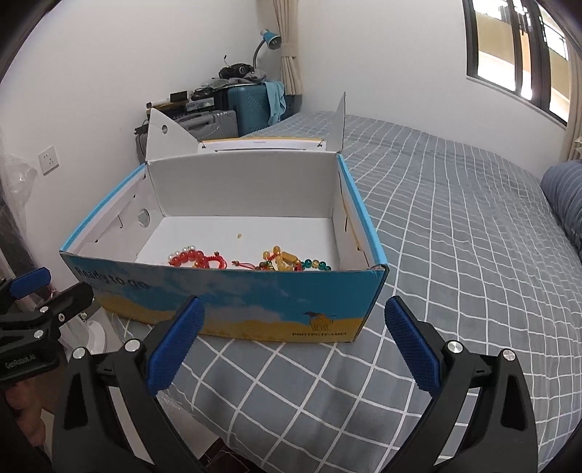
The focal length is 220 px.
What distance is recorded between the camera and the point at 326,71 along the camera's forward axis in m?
1.06

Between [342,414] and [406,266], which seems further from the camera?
[406,266]

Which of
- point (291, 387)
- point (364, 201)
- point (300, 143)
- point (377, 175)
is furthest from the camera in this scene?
point (377, 175)

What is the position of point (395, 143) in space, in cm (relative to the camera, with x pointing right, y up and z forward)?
(42.7, 40.7, 85.5)

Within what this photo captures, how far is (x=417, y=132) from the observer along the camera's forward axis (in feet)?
3.11

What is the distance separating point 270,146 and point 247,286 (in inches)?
18.58

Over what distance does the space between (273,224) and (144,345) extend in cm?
31.6

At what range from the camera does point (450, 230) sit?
379 millimetres

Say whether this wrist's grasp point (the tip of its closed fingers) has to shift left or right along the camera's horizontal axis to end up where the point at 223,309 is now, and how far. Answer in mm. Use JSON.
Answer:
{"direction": "left", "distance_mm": 64}

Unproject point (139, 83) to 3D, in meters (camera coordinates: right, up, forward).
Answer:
(-0.709, 0.689, 0.631)

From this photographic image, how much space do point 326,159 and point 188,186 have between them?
237mm

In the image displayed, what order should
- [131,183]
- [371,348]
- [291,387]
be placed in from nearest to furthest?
[291,387], [371,348], [131,183]

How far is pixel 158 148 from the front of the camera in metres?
0.35

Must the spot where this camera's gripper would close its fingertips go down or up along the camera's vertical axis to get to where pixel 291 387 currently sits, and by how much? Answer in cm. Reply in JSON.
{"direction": "down", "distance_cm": 10.5}

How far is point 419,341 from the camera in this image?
71mm

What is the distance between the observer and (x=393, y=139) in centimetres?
88.6

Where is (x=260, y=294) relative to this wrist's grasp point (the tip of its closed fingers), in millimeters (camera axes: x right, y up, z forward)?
(-28, -6, 31)

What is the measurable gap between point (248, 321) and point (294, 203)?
231mm

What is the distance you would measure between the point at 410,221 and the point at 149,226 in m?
0.49

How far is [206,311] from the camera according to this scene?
0.593ft

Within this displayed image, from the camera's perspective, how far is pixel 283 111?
3.727 ft

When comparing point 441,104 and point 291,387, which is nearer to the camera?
point 291,387

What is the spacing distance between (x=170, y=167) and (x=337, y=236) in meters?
0.30

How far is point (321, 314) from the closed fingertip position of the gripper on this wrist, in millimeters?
60

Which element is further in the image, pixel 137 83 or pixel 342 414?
pixel 137 83

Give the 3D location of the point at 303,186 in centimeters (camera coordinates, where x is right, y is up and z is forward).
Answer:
(1.0, 8.1, 35.3)

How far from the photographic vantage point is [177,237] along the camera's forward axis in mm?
345
